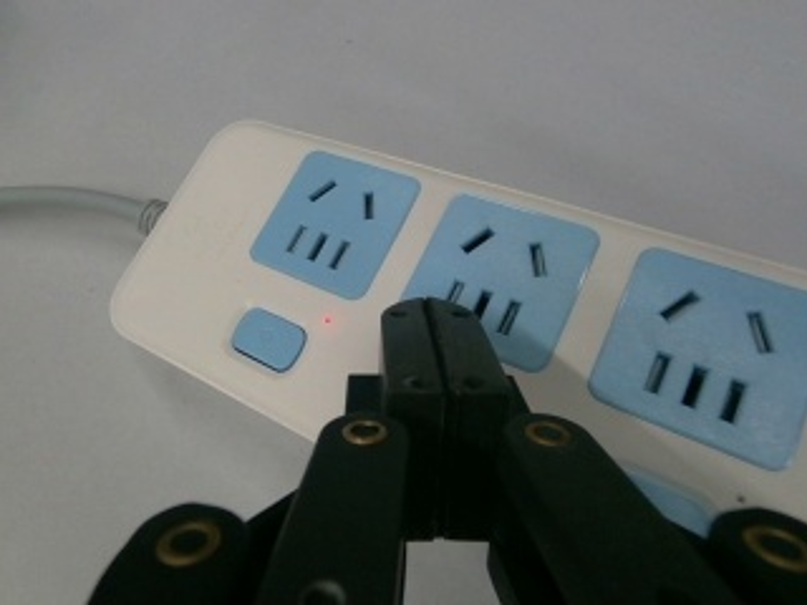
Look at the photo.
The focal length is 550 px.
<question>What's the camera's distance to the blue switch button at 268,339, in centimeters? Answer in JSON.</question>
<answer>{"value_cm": 12.7}</answer>
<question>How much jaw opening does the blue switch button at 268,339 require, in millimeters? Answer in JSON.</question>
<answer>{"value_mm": 11}</answer>
